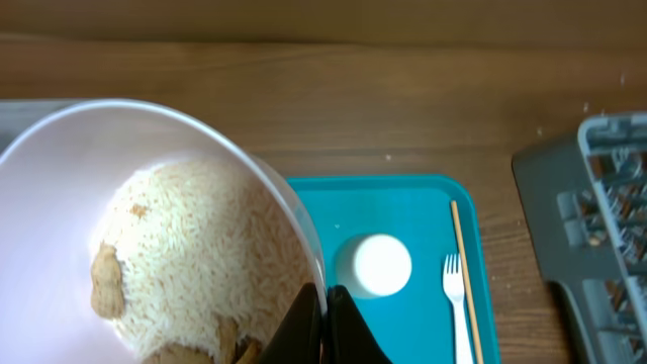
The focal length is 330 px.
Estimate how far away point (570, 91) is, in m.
0.490
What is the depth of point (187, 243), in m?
0.117
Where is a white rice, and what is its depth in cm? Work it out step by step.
Pixel: (212, 257)
Opposite edges: (177, 163), (218, 324)
Size in the image = √((218 − 177)² + (324 − 163)²) = 166 px
Actual size ≈ 5.9 cm
Distance = focal length × actual size / size in the image = 330 × 5.9 / 166 = 11.7 cm
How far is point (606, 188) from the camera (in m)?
0.434
